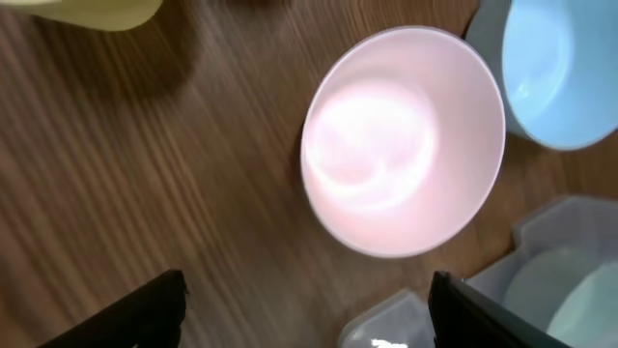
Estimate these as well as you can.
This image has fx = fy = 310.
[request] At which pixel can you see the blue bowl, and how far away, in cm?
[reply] <559, 67>, 23.3 centimetres
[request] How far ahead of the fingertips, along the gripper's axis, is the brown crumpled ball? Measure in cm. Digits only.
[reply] brown crumpled ball not found
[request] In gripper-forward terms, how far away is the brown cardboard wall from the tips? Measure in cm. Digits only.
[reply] no brown cardboard wall in view
